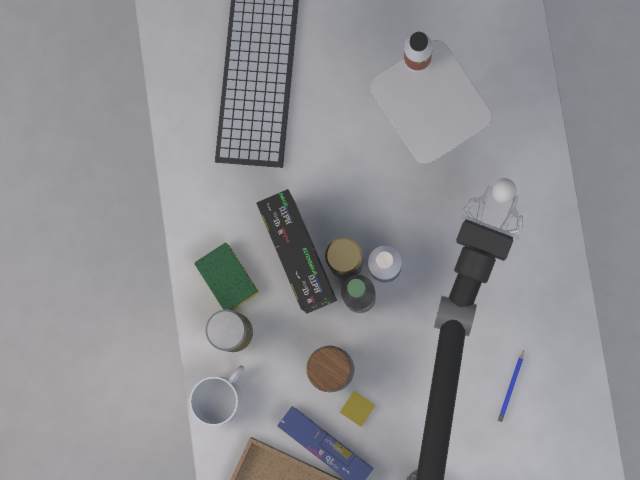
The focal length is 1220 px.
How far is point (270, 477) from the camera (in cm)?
225.5
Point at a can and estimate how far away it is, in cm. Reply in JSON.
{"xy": [229, 331], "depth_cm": 218.4}
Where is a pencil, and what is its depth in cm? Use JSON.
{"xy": [511, 387], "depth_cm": 224.2}
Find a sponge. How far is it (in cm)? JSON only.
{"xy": [226, 277], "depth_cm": 226.9}
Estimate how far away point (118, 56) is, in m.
3.29
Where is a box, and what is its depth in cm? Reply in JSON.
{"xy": [296, 251], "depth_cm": 215.2}
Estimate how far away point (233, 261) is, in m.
2.27
